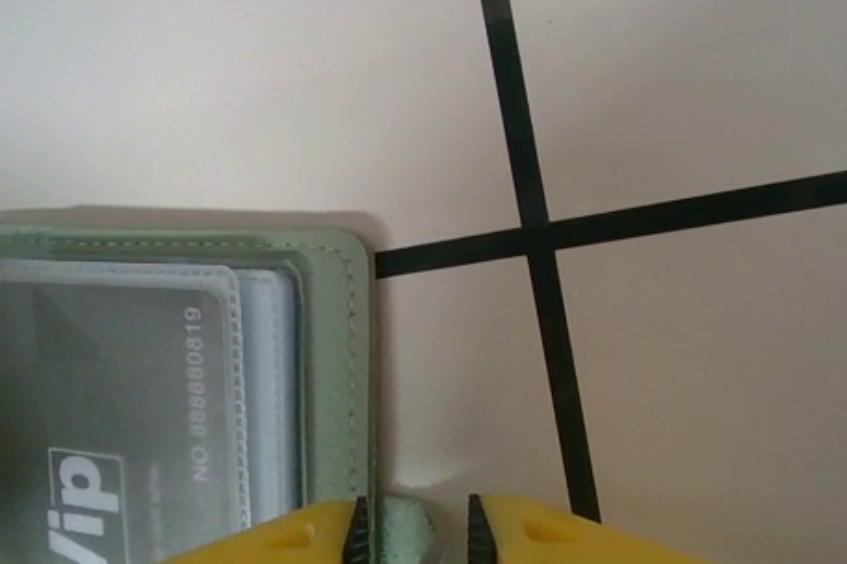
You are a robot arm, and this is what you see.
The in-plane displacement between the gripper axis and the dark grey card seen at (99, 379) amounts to 5.1 cm left and 0.4 cm up.
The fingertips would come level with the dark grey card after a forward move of 2.8 cm.
